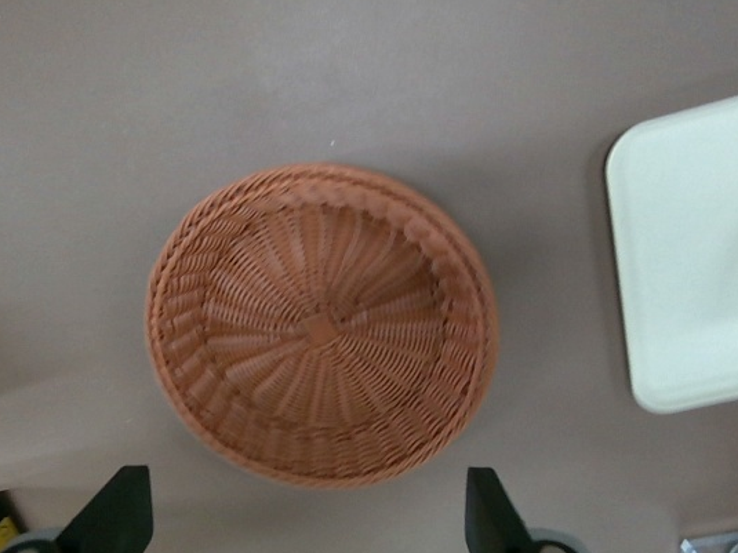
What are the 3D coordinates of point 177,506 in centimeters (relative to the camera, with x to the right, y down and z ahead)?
(-20.9, 25.1, 56.2)

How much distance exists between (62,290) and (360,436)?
0.314 metres

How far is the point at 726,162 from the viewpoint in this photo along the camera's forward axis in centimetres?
44.9

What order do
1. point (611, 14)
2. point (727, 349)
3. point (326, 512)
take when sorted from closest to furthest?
1. point (611, 14)
2. point (727, 349)
3. point (326, 512)

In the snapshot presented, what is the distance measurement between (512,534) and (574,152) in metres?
0.397

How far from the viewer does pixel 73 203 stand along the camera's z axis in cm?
46.9

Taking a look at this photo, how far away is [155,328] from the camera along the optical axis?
43.9cm

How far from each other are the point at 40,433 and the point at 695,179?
66.6 cm

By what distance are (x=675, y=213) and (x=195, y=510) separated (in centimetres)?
55.4

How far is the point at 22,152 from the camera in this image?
0.457m

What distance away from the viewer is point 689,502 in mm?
547

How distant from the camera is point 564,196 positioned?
0.460m

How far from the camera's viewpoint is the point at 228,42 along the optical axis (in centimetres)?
43.0

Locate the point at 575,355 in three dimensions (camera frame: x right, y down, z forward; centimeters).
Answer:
(19.3, 7.4, 50.2)

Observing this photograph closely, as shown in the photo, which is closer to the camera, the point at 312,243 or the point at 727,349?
the point at 312,243

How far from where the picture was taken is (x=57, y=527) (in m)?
0.574

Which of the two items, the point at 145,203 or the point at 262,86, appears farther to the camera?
the point at 145,203
